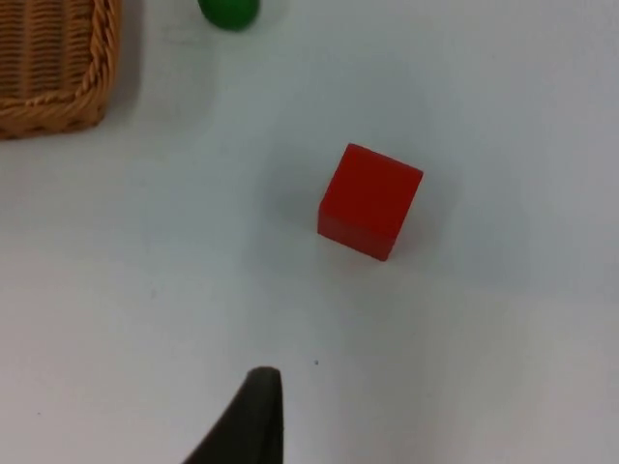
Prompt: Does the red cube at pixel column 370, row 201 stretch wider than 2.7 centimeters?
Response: Yes

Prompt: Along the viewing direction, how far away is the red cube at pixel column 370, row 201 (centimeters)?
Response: 34.1 centimeters

